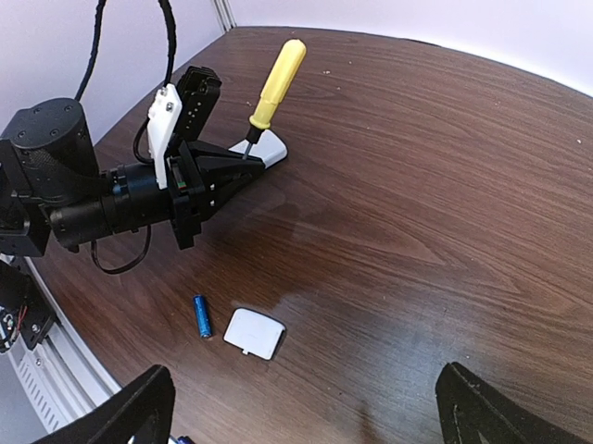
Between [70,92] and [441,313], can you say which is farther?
[70,92]

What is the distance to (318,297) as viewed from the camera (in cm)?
28.1

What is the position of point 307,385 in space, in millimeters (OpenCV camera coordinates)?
(5, 138, 238)

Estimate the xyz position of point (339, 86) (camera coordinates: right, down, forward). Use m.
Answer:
(0.059, -0.206, 0.453)

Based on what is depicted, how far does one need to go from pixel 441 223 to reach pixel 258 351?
21.5 centimetres

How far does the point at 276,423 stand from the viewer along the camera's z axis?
0.735 feet

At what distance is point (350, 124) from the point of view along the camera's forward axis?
39.9cm

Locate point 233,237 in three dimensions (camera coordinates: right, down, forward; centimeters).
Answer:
(-7.3, 1.8, 33.4)

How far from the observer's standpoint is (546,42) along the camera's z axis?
37.0 cm

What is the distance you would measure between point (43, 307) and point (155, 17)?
62.3cm

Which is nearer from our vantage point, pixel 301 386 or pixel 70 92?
pixel 301 386

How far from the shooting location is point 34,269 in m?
0.370

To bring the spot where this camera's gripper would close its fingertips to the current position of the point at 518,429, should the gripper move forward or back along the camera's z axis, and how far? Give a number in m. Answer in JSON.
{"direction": "back", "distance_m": 0.043}

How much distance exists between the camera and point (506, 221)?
11.16 inches

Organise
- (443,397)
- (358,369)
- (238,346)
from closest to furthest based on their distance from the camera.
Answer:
(443,397), (358,369), (238,346)

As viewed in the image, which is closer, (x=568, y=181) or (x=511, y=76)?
(x=568, y=181)

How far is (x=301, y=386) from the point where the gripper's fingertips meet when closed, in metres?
0.169

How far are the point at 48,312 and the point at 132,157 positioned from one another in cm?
27.5

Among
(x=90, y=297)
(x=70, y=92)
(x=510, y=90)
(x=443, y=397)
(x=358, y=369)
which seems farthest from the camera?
(x=70, y=92)

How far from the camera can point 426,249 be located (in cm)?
28.6

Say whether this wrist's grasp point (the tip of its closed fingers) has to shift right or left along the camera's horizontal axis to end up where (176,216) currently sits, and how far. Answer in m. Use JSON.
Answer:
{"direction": "left", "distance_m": 0.099}

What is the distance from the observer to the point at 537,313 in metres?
0.226

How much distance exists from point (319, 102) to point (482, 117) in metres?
0.237

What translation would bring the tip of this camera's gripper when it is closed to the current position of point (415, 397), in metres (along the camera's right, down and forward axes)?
(0.091, 0.090, 0.124)

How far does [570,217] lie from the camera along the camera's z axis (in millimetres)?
267

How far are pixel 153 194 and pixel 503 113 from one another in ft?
1.483
